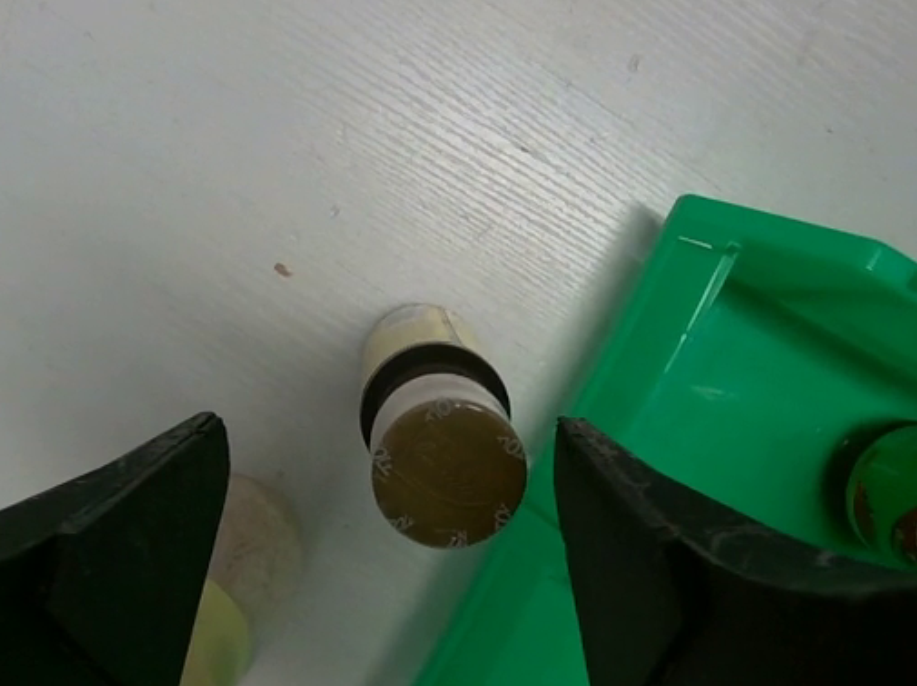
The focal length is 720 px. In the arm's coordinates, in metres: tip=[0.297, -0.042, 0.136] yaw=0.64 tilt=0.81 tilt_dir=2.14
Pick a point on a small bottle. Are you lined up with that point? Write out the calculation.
Small bottle: pixel (449, 461)
Where the gripper would land if lowered vertically: (387, 431)
Error right in the image ≈ 0.010 m
Error up in the image ≈ -0.001 m
Image right, in the arm's axes = (cos(yaw), sin(yaw)) = (cos(0.64), sin(0.64)) = (0.802, 0.597)
Image up, in the arm's axes = (-sin(yaw), cos(yaw)) = (-0.597, 0.802)
Move = error right × image right + error up × image up = 0.010 × (0.802, 0.597) + (-0.001) × (-0.597, 0.802) = (0.009, 0.005) m
New position = tip + move = (0.297, -0.042) + (0.009, 0.005) = (0.306, -0.037) m
Length of the move = √(0.009² + 0.005²) = 0.010 m
Lined up (within 0.02 m)? 0.010 < 0.02, so yes
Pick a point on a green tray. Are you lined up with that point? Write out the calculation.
Green tray: pixel (772, 336)
Where the gripper would land if lowered vertically: (387, 431)
Error right in the image ≈ 0.150 m
Error up in the image ≈ 0.013 m
Image right, in the arm's axes = (cos(yaw), sin(yaw)) = (cos(0.64), sin(0.64)) = (0.802, 0.597)
Image up, in the arm's axes = (-sin(yaw), cos(yaw)) = (-0.597, 0.802)
Move = error right × image right + error up × image up = 0.150 × (0.802, 0.597) + 0.013 × (-0.597, 0.802) = (0.113, 0.100) m
New position = tip + move = (0.297, -0.042) + (0.113, 0.100) = (0.410, 0.058) m
Length of the move = √(0.113² + 0.100²) = 0.151 m
Lined up (within 0.02 m)? 0.151 ≥ 0.02, so no
